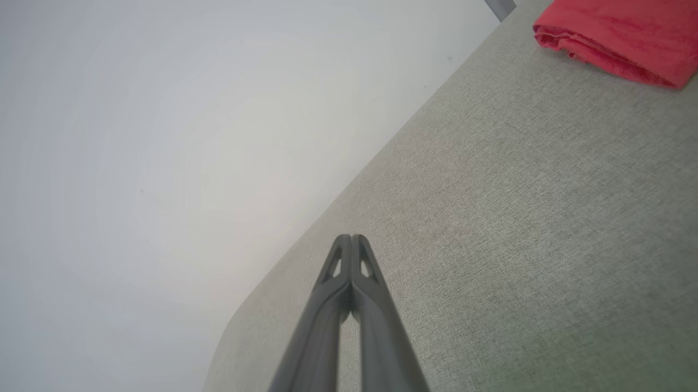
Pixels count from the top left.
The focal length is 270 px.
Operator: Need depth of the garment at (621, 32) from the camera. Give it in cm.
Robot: 15.1 cm.
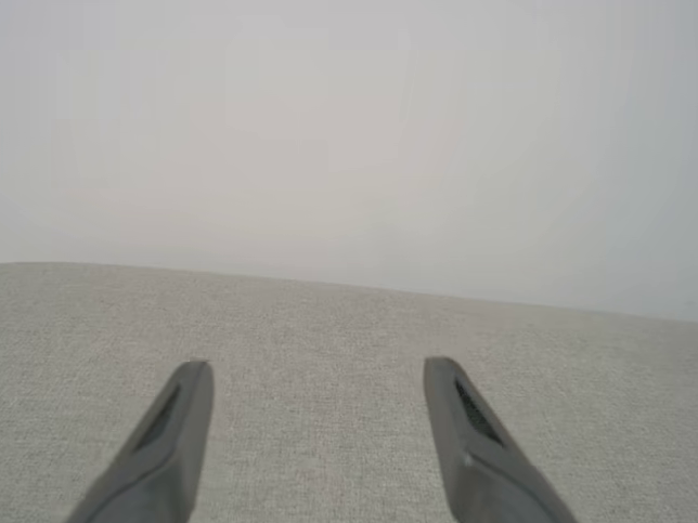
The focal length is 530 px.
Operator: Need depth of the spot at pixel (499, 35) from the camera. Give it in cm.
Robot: 59.6 cm.
